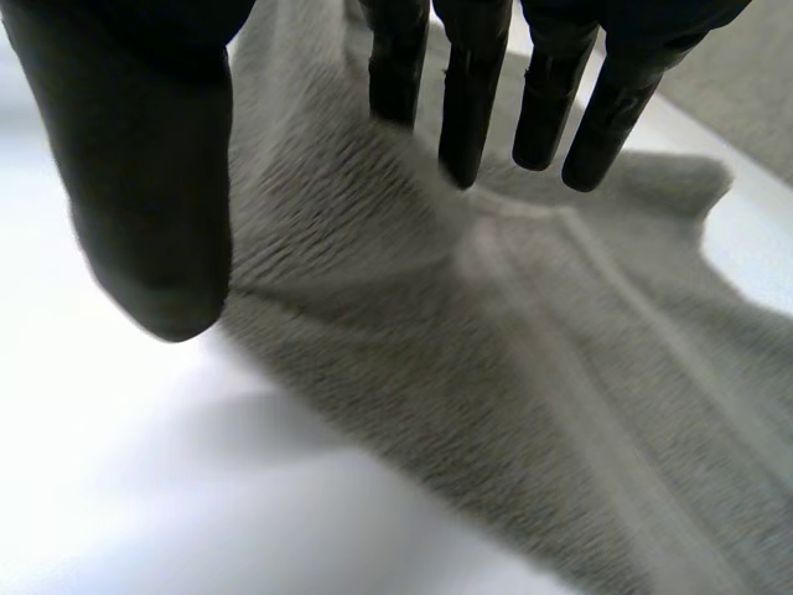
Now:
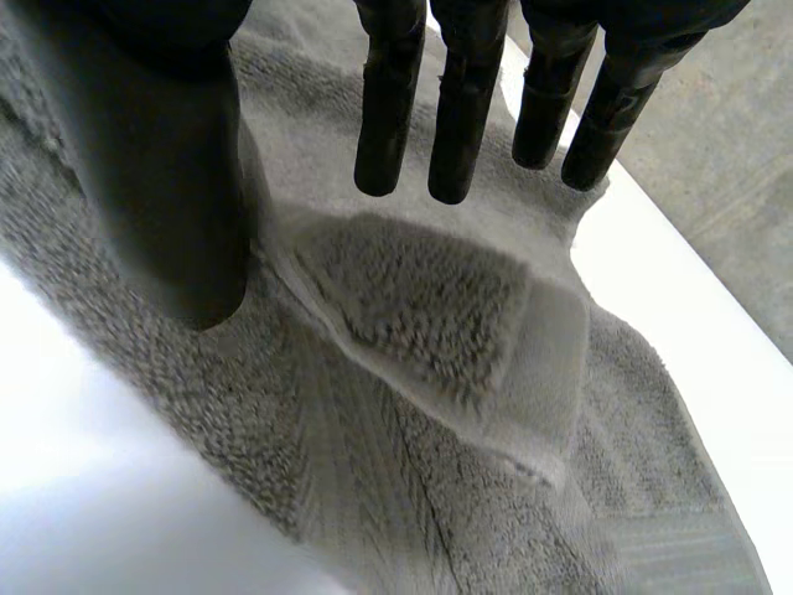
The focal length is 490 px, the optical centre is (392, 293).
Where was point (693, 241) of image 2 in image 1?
[790, 180]
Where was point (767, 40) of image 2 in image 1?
out of view
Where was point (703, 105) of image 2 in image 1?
[773, 36]
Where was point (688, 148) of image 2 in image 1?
[764, 84]
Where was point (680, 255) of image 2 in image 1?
[784, 202]
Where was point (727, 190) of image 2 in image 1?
out of view
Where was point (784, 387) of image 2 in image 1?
out of view
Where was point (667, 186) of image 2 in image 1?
[747, 129]
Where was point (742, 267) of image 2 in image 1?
out of view
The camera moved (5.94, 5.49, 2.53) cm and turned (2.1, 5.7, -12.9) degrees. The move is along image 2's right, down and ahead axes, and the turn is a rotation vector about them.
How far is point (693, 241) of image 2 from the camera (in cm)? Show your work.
Same point in image 1: (790, 180)
Lens distortion: small
Corrected for the turn = (790, 180) rotated by (-2.1, -5.7, 12.9) degrees = (725, 285)
Shift in y = 285 - 241 = 44 px
Pixels from centre = 285 - 293 = -8 px
Depth = (focal length * move down - pixels from centre * move ahead) / shift = (490 * 5.49 - (-8) * 2.53) / 44 = (2690.1 - (-20.24)) / 44 = 2710.34 / 44 = 61.6 cm
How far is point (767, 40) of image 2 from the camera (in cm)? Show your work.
Same point in image 1: out of view, so can't triangulate
Depth ~ 57.1 cm
